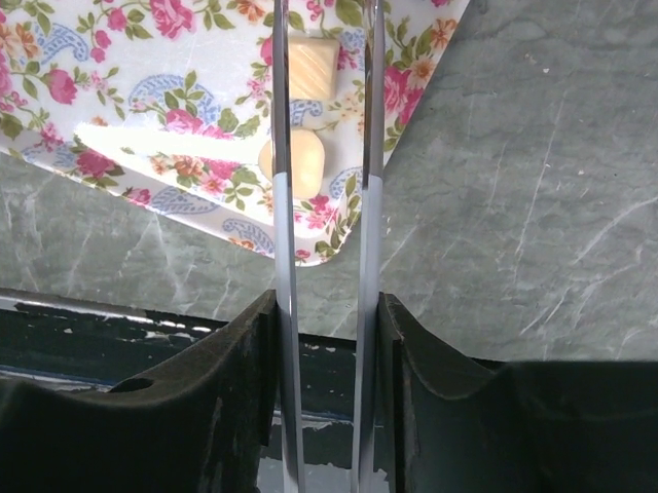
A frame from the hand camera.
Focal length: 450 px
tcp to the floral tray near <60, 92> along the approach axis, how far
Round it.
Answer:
0.11 metres
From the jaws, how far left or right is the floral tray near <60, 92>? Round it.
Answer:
0.13 metres to the left
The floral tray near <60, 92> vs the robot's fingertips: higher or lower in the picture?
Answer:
higher
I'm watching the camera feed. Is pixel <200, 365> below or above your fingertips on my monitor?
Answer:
below
